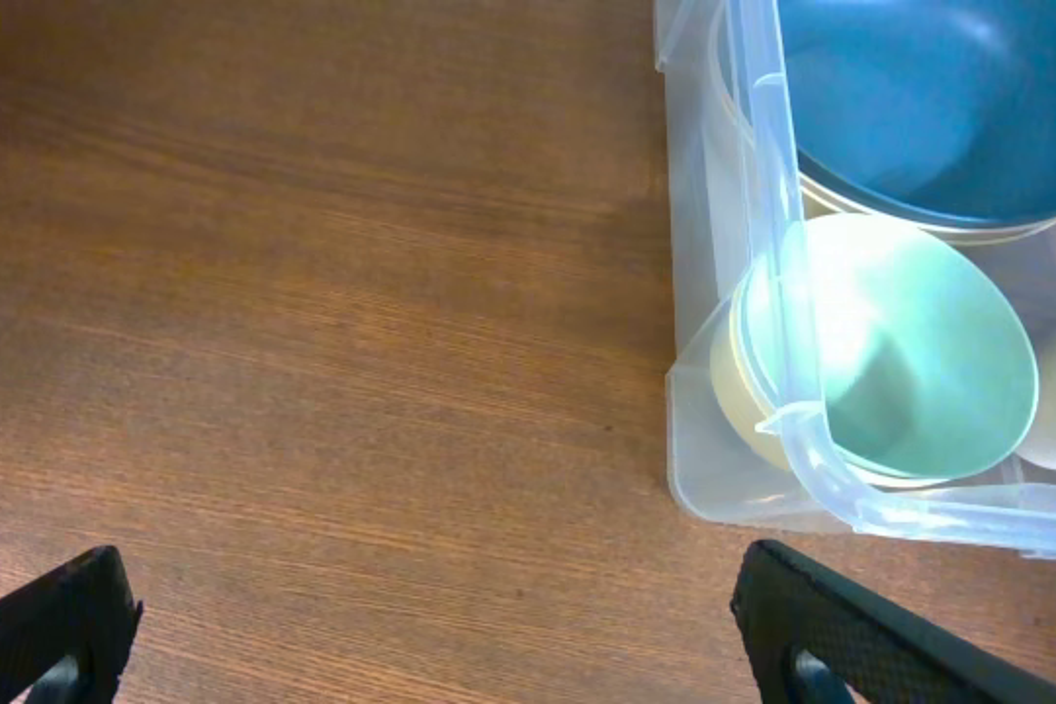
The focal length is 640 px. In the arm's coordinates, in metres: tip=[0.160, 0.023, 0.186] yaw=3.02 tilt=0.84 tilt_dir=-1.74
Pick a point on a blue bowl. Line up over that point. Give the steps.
Blue bowl: at (924, 77)
Spot straight below the gripper: (412, 597)
Gap right in the picture ~ 0.295 m
Gap up in the picture ~ 0.290 m
Picture right, in the arm's axes = (cos(yaw), sin(yaw)) = (cos(3.02), sin(3.02)) = (-0.993, 0.121)
Picture up, in the arm's axes = (-sin(yaw), cos(yaw)) = (-0.121, -0.993)
Move = gap right * picture right + gap up * picture up = 0.295 * (-0.993, 0.121) + 0.290 * (-0.121, -0.993) = (-0.328, -0.252) m
Target = tip + move = (0.160, 0.023) + (-0.328, -0.252) = (-0.168, -0.229) m
Length of the move = sqrt((-0.328)**2 + (-0.252)**2) = 0.414 m
Lined up before the move (within 0.02 m)? 0.414 >= 0.02, so no
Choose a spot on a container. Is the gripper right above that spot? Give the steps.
Container: at (746, 499)
Spot straight below the gripper: (412, 597)
Gap right in the picture ~ 0.146 m
Gap up in the picture ~ 0.042 m
Picture right, in the arm's axes = (cos(yaw), sin(yaw)) = (cos(3.02), sin(3.02)) = (-0.993, 0.121)
Picture up, in the arm's axes = (-sin(yaw), cos(yaw)) = (-0.121, -0.993)
Move = gap right * picture right + gap up * picture up = 0.146 * (-0.993, 0.121) + 0.042 * (-0.121, -0.993) = (-0.150, -0.024) m
Target = tip + move = (0.160, 0.023) + (-0.150, -0.024) = (0.010, -0.001) m
Length of the move = sqrt((-0.150)**2 + (-0.024)**2) = 0.152 m
Lined up (within 0.02 m)? 0.152 >= 0.02, so no
